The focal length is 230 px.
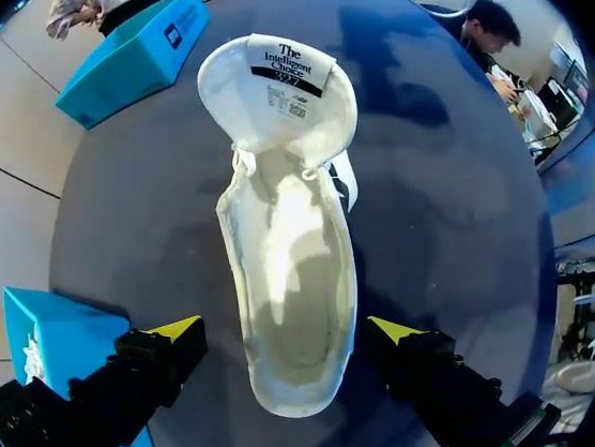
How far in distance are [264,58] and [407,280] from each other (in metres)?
0.214

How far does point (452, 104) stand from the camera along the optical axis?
0.832 feet

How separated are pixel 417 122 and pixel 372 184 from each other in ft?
0.403

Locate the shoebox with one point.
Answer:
(133, 53)

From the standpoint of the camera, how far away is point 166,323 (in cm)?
21.3

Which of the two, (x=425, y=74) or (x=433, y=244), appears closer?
(x=433, y=244)

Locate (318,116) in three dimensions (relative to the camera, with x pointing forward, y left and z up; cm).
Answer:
(10.6, -1.1, 5.4)

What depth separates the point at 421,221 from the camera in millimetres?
215

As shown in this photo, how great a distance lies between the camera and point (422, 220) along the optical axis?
21.5 cm

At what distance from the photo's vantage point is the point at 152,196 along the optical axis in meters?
0.260

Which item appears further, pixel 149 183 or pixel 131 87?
pixel 131 87

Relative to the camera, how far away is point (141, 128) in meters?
0.306

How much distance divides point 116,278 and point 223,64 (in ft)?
1.009

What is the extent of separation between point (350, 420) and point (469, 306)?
17.7 cm

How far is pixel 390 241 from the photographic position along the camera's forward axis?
21.3 centimetres

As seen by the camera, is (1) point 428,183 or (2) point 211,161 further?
(2) point 211,161

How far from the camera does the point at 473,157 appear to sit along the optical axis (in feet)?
0.748

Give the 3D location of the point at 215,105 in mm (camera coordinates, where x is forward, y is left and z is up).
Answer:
(94, 39, 58)

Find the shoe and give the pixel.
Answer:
[289, 197]
